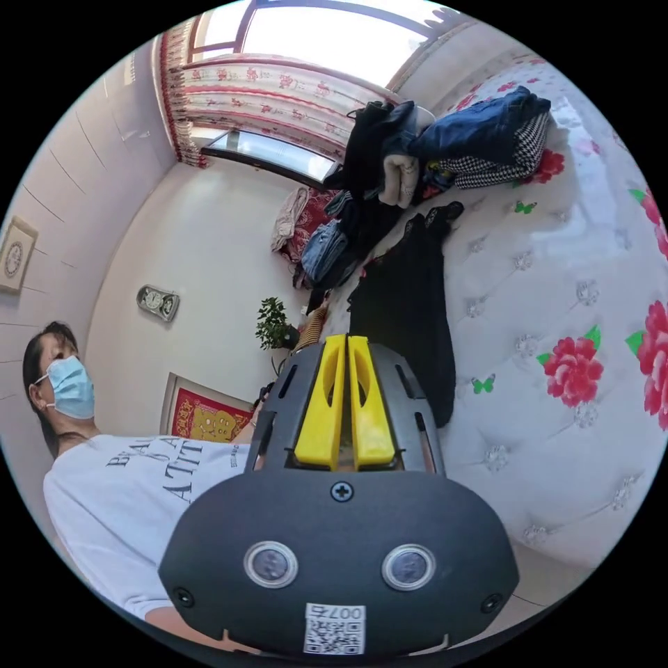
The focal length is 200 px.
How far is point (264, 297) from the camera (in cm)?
199.9
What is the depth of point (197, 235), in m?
1.69
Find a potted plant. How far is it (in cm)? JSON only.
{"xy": [272, 330], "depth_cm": 160.1}
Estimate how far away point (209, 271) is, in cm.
178.2
